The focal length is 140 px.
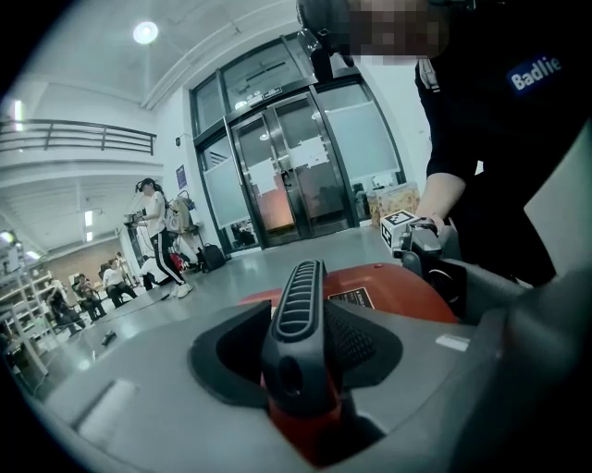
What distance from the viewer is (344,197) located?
2.057 m

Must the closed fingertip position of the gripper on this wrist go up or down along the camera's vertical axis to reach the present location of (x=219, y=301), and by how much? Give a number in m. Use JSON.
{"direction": "down", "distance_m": 0.530}

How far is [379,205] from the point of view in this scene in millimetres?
1520

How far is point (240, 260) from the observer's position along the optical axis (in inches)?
86.47

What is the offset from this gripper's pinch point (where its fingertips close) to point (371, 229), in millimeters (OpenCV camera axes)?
(1020, -109, 1659)

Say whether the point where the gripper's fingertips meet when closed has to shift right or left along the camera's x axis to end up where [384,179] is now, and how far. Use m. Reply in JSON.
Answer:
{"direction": "right", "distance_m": 1.363}

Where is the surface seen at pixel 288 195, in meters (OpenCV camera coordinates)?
(-0.126, -0.628, 2.236)

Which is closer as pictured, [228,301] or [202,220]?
[228,301]

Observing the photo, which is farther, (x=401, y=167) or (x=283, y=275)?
(x=401, y=167)

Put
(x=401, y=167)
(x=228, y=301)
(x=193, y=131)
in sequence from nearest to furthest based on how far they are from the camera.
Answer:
(x=228, y=301) < (x=401, y=167) < (x=193, y=131)

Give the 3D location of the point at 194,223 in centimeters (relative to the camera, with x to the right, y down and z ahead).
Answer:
(-168.0, -17.6, 202.8)

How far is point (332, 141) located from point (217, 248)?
8.436ft

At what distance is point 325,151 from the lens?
76.48 inches

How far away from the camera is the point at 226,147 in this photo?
2308 mm

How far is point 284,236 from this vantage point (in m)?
2.426

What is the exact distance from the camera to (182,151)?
6.992ft

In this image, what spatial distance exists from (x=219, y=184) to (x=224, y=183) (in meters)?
0.120

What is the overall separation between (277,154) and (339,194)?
1.182 metres

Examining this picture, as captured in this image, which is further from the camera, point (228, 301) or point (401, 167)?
point (401, 167)

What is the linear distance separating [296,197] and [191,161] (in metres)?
2.283

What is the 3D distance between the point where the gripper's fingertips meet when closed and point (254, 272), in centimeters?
151.8

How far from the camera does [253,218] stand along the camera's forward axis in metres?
2.410

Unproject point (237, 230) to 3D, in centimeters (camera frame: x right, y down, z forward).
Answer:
(-117.9, -6.4, 269.1)

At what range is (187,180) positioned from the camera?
2251 mm

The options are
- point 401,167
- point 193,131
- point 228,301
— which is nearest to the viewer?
point 228,301

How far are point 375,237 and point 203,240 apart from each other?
2759mm

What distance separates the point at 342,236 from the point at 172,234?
2.216 m
